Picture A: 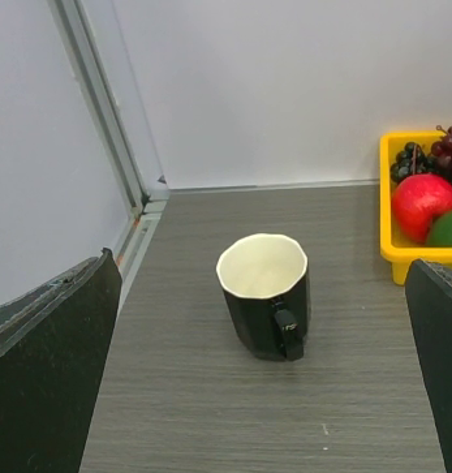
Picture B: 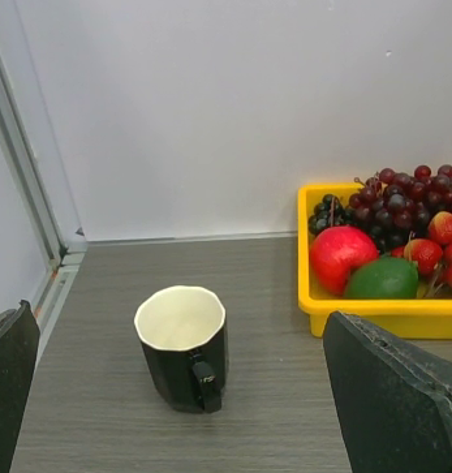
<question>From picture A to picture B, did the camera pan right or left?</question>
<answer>right</answer>
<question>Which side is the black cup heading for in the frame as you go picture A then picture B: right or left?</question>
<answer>left</answer>
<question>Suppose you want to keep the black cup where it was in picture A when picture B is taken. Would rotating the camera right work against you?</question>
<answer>yes</answer>
